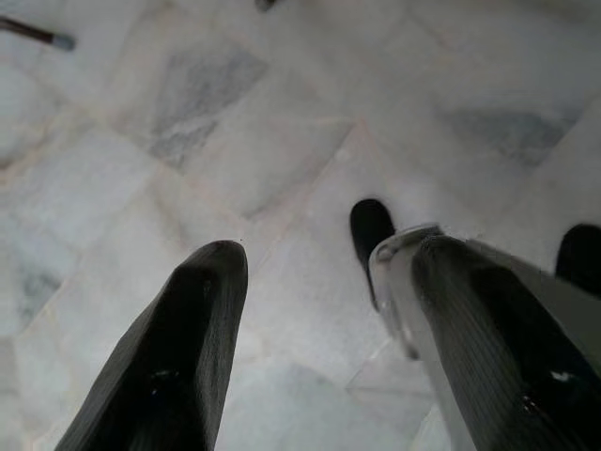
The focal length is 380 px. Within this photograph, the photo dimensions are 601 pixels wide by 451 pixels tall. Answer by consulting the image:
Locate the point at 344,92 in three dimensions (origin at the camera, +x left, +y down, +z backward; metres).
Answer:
(-0.067, -0.228, -0.648)

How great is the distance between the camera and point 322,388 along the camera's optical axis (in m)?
0.670

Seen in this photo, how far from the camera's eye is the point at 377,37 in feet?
2.097

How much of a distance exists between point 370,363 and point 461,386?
0.619 m

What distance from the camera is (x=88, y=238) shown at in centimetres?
71.4

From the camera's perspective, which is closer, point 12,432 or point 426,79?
point 426,79

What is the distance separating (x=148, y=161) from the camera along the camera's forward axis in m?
0.695

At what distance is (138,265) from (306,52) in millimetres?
489

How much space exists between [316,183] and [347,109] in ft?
0.448

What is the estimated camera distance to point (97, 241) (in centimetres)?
71.2

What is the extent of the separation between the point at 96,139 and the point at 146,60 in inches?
6.82

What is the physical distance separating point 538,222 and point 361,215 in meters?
0.291

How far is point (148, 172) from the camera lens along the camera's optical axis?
69.6cm

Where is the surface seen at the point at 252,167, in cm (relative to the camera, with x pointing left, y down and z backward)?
(9.3, -10.3, -67.2)

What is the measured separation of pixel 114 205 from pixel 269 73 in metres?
0.375

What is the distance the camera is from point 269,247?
0.672 metres

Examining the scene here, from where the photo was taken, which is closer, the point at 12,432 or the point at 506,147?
the point at 506,147

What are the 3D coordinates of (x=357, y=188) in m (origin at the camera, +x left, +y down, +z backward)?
(-0.089, -0.065, -0.651)

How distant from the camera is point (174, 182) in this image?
27.20 inches

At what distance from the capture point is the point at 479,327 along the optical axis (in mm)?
69
